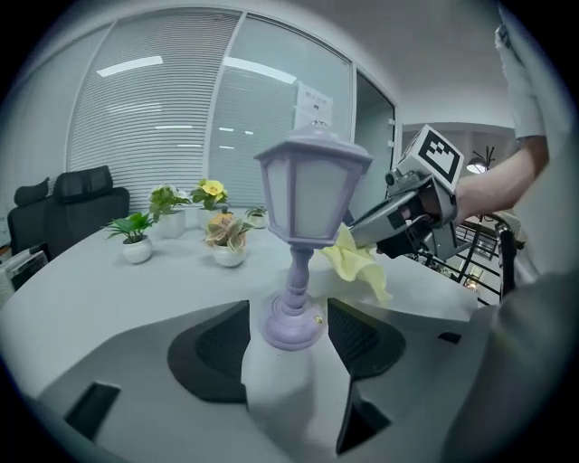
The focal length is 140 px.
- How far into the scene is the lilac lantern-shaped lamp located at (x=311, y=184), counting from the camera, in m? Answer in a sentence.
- The distance from the camera to the lilac lantern-shaped lamp located at (x=311, y=184) is 0.065 meters.
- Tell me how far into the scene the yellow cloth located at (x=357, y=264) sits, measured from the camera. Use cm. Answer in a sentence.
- In camera coordinates, the yellow cloth located at (x=357, y=264) has a depth of 14.2 centimeters.
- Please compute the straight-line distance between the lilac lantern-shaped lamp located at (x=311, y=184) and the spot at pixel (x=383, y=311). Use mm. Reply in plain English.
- Straight-line distance, the lilac lantern-shaped lamp located at (x=311, y=184) to the spot at pixel (x=383, y=311): 79 millimeters.
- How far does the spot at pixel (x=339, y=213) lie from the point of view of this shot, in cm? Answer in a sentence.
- The spot at pixel (x=339, y=213) lies at roughly 7.5 centimeters from the camera.
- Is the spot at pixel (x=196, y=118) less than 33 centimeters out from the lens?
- no
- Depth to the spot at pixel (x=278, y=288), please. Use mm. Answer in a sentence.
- Looking through the camera, the spot at pixel (x=278, y=288) is about 194 millimeters away.
